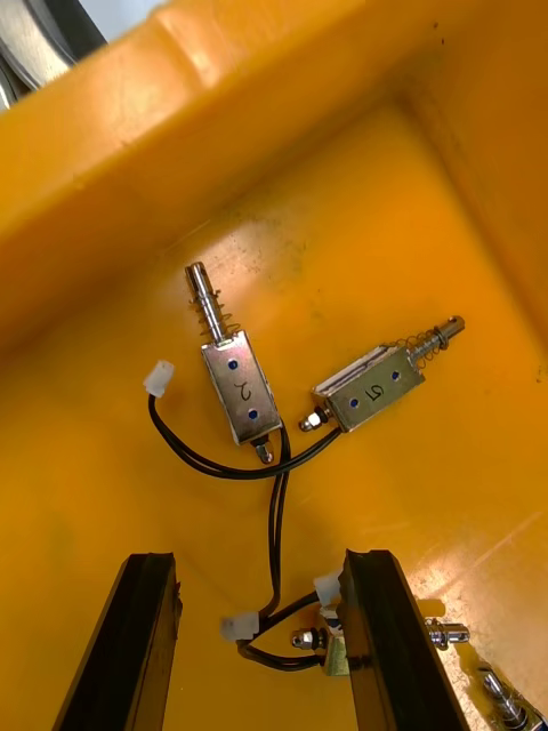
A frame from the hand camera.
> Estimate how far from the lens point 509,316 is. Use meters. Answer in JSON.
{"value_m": 0.155}
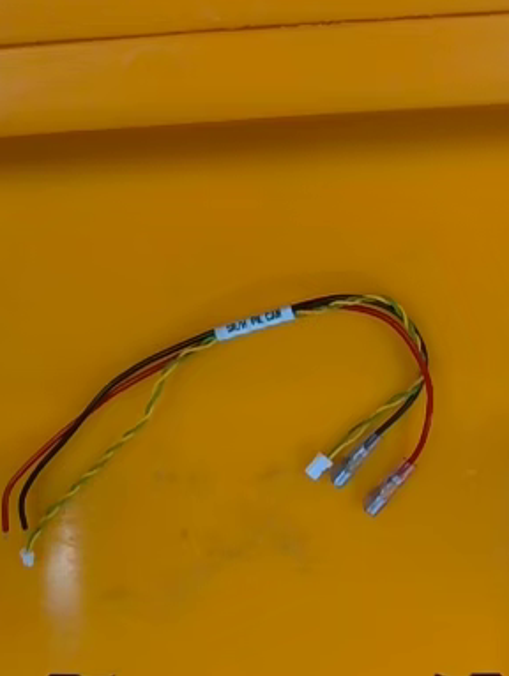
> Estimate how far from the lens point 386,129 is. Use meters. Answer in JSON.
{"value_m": 0.190}
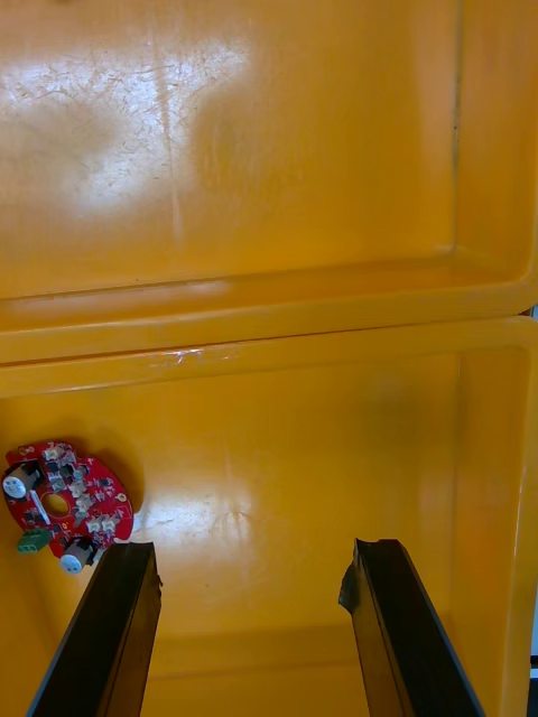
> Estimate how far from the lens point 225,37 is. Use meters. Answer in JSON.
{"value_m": 0.216}
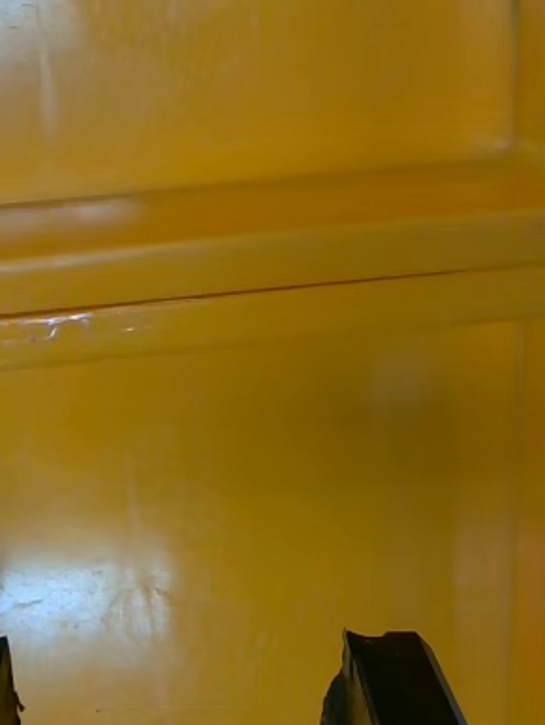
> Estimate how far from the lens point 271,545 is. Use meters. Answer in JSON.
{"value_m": 0.300}
